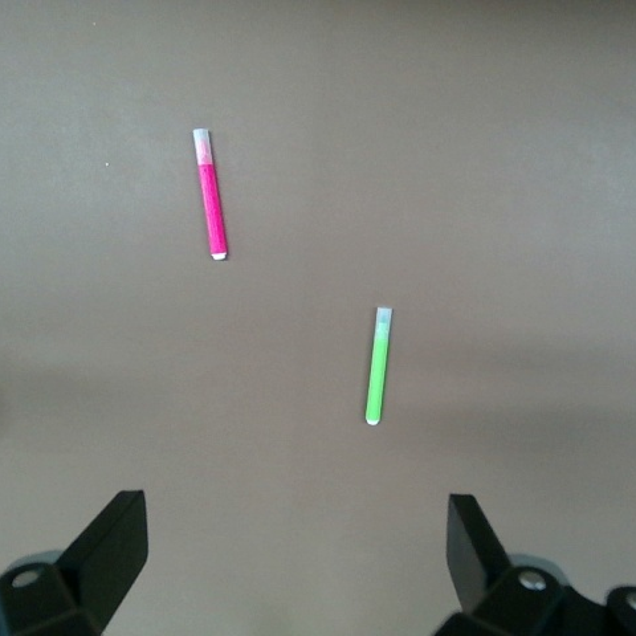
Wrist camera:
Q: Give the pixel coordinates of the green pen.
A: x=376, y=365
Q: Can you see a magenta pen?
A: yes
